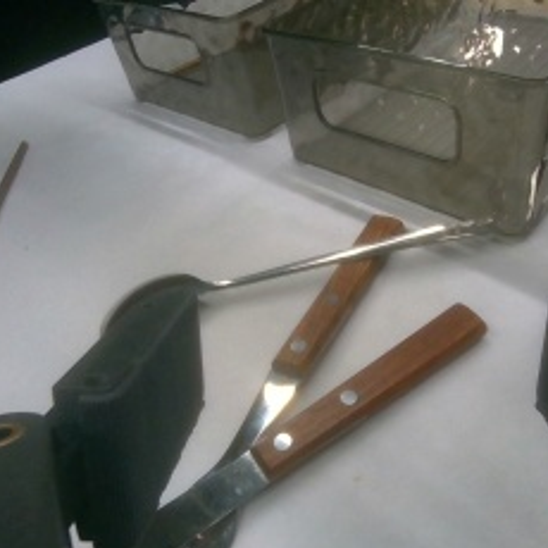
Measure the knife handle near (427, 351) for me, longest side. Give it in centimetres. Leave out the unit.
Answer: 9.6
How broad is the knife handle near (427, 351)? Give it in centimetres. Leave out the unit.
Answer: 1.4
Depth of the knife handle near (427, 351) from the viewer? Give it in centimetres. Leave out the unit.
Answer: 18.9
